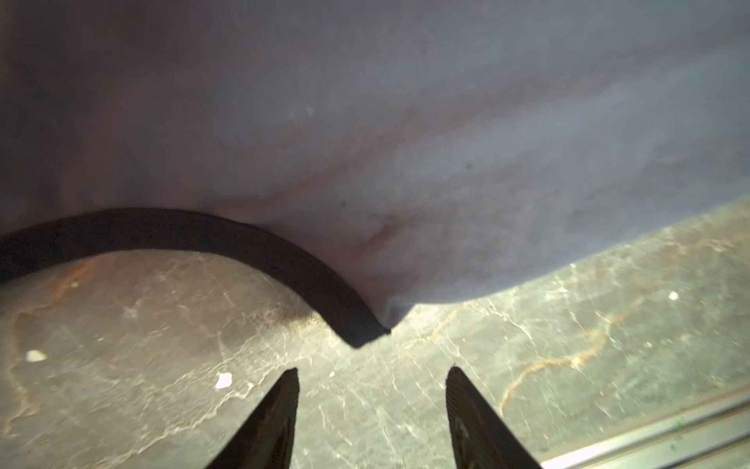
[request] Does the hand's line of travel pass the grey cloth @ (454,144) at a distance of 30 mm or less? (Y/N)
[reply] N
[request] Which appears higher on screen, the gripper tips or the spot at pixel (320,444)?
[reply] the gripper tips
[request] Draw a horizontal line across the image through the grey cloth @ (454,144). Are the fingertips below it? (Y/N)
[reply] Y
